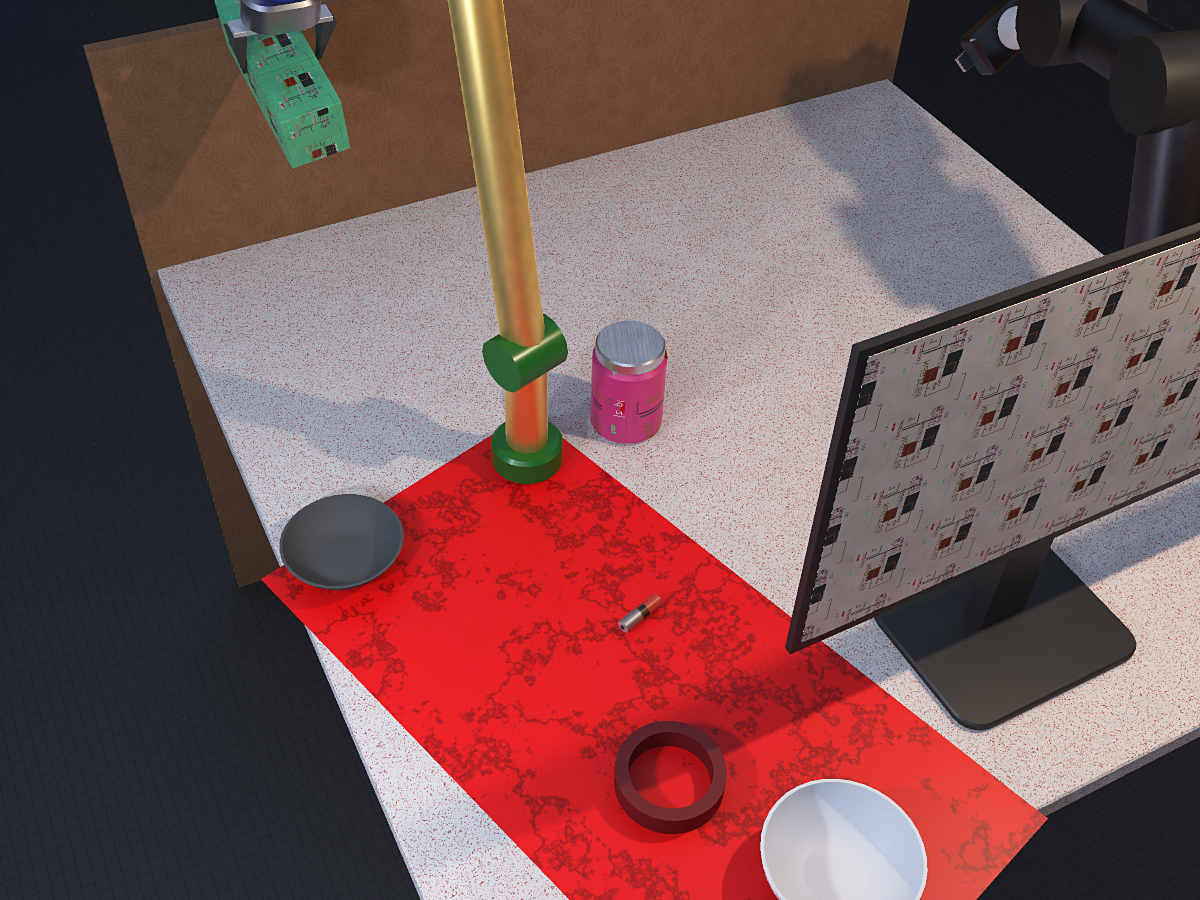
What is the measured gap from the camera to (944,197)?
5.934ft

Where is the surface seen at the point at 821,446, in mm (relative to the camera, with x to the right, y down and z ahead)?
(251, -4, 1464)

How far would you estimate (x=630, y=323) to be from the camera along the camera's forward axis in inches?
55.80

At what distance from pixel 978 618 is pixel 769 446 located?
0.31m

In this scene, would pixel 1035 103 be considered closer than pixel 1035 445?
No

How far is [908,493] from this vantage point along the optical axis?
1.00 meters

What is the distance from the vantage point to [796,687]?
4.065 feet

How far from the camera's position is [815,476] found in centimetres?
143.2

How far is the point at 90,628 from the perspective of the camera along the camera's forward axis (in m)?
2.06

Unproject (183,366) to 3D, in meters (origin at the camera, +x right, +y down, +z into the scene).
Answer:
(-0.572, -0.115, 1.772)

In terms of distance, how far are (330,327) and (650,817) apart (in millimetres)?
760

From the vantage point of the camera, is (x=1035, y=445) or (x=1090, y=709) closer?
(x=1035, y=445)

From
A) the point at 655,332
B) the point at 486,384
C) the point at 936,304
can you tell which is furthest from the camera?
the point at 936,304

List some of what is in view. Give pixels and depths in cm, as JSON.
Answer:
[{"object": "jar", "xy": [628, 382], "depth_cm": 138.3}, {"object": "monitor", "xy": [1005, 474], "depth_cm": 106.0}]

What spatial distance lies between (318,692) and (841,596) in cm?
114.6

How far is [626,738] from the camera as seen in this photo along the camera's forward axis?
3.832 feet

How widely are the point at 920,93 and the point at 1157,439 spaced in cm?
230.2

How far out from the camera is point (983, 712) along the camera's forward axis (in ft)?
3.98
